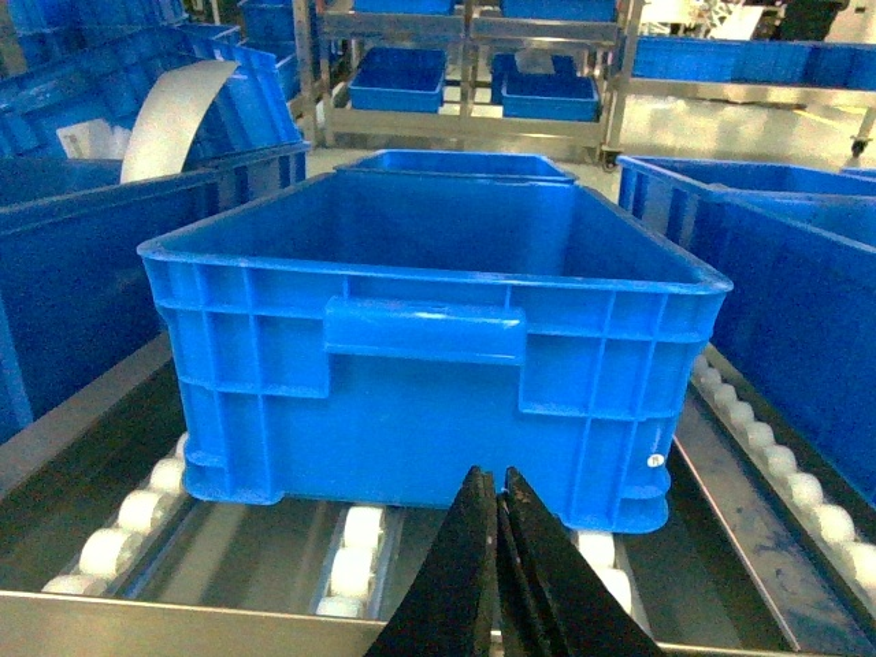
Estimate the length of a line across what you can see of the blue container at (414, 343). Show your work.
Physical size ≈ 28.5 cm
Edges: (168, 325), (690, 364)
Size in pixels = √((690 - 168)² + (364 - 325)²) = 523 px
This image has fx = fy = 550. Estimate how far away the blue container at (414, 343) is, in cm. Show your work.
Depth = focal length · physical size / size in pixels = 550 · 28.5 / 523 = 30.0 cm
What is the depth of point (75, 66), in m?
0.67
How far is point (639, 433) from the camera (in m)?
0.32
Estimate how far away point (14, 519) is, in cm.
32.8
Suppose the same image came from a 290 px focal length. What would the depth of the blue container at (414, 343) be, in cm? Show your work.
Depth = focal length · physical size / size in pixels = 290 · 28.5 / 523 = 15.8 cm
